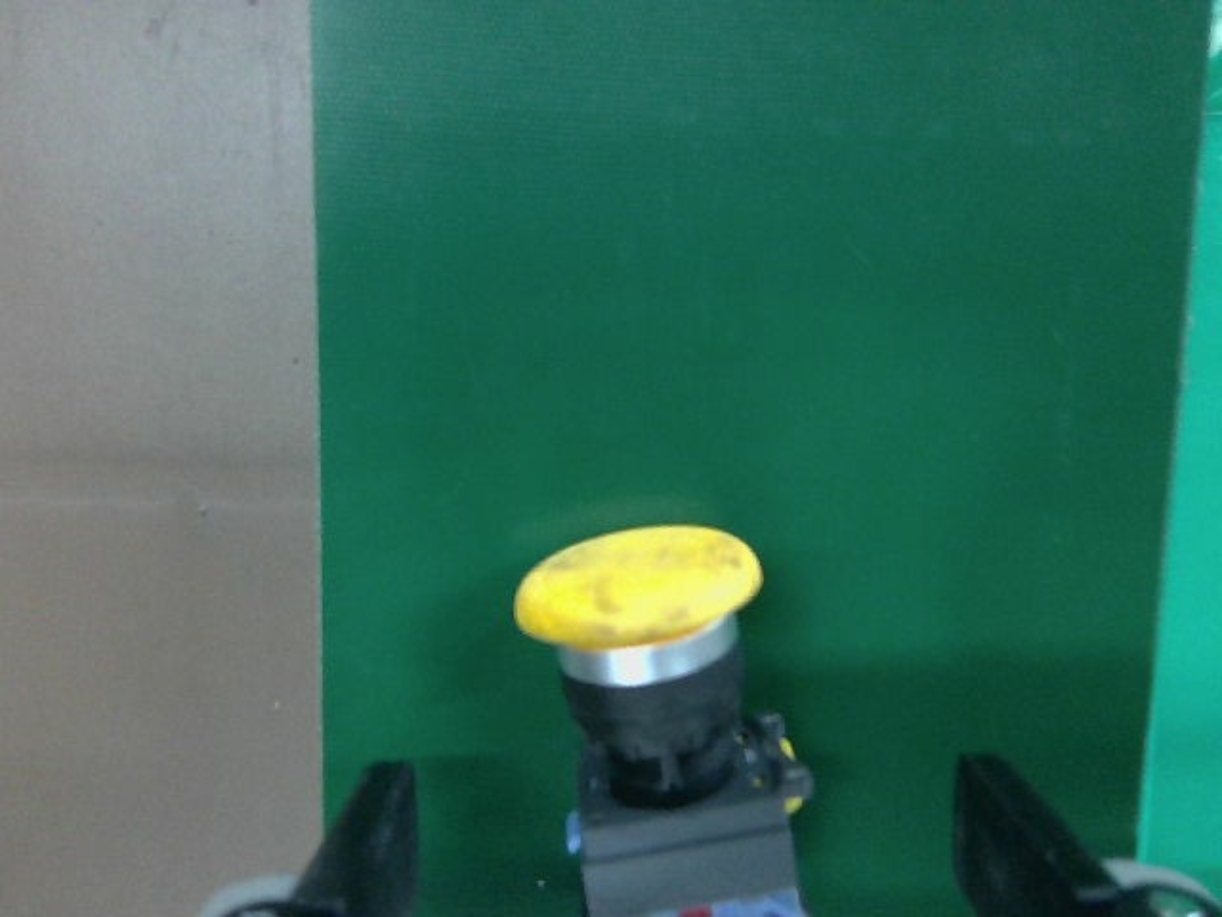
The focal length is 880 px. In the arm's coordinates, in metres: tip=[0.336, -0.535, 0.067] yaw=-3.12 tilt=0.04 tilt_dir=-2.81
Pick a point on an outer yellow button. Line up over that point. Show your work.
Outer yellow button: at (638, 587)
Spot straight below the gripper: (682, 784)
Gap right in the image ≈ -0.008 m
Gap up in the image ≈ 0.041 m
Image right, in the arm's axes = (cos(yaw), sin(yaw)) = (cos(-3.12), sin(-3.12)) = (-1.000, -0.022)
Image up, in the arm's axes = (-sin(yaw), cos(yaw)) = (0.022, -1.000)
Move = gap right · image right + gap up · image up = -0.008 · (-1.000, -0.022) + 0.041 · (0.022, -1.000) = (0.009, -0.041) m
Goal = tip + move = (0.336, -0.535) + (0.009, -0.041) = (0.345, -0.576) m
Distance to move = √(0.009² + (-0.041)²) = 0.042 m
Lined up before the move (within 0.02 m)? 0.042 ≥ 0.02, so no
